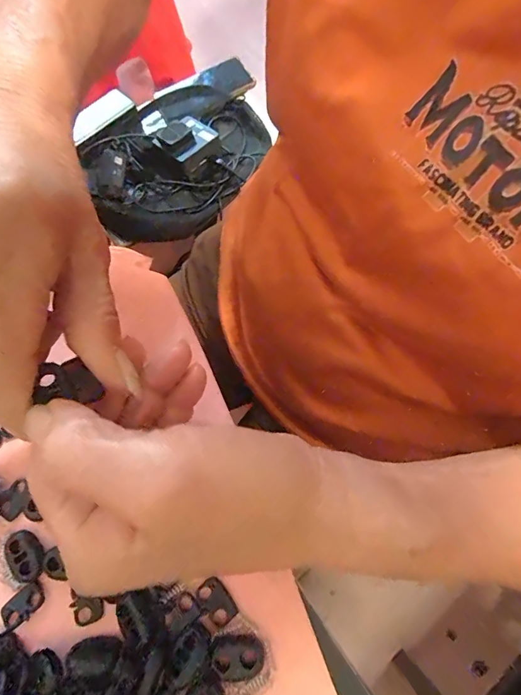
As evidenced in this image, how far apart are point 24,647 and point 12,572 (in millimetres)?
29

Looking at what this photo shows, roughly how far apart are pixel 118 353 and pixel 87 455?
4.0 cm

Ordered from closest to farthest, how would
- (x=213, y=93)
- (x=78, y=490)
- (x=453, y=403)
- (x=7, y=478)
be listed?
(x=78, y=490)
(x=7, y=478)
(x=453, y=403)
(x=213, y=93)

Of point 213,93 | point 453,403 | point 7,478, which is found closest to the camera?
point 7,478

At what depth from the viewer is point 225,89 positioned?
65.7 centimetres

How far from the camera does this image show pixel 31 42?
0.535 ft

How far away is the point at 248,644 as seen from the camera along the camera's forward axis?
16.5 centimetres

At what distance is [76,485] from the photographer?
118 millimetres

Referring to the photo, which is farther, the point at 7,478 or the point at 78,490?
the point at 7,478

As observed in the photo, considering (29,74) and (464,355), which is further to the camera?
(464,355)

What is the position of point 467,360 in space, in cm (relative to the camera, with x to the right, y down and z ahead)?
(11.5, 0.7, 23.1)

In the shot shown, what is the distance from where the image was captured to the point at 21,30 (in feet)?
0.539

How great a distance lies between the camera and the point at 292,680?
0.160m

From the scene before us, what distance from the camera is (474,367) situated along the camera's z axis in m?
0.226

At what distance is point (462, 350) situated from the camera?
23.4 cm

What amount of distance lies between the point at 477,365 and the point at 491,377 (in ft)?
0.036

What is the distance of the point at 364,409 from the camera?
0.844ft

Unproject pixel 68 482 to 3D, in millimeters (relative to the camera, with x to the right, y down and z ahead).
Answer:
(-57, 40, 118)

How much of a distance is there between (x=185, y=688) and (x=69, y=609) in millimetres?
58

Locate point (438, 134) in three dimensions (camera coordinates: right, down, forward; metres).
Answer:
(0.071, -0.086, 0.167)

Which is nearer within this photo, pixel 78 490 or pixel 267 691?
pixel 78 490

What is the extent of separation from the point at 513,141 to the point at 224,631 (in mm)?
219

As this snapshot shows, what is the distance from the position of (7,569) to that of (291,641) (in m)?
0.127
